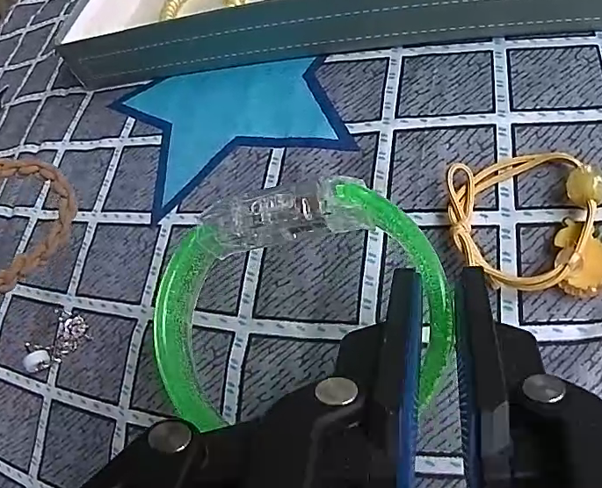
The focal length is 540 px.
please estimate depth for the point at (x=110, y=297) 21.0 centimetres
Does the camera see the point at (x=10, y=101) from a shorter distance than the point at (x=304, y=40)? no
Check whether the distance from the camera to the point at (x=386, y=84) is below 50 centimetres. yes
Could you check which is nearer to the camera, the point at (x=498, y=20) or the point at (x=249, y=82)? the point at (x=498, y=20)
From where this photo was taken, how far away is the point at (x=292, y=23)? 21.1 centimetres
